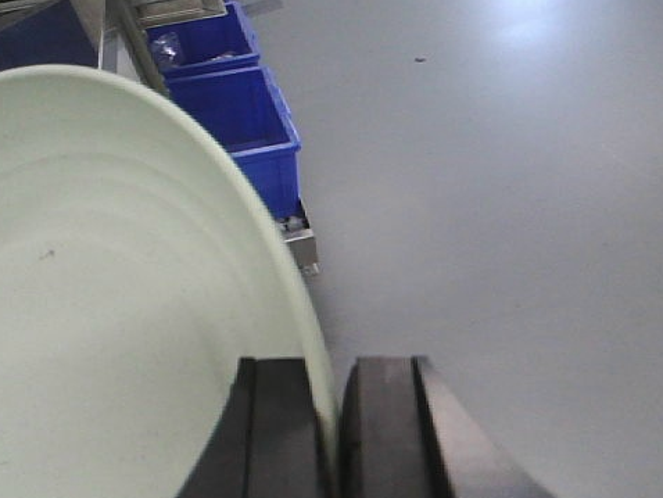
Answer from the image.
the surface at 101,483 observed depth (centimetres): 16.3
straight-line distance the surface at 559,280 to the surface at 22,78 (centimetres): 136.2
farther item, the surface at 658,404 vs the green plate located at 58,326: surface at 658,404
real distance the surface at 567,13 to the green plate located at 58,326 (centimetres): 242.8
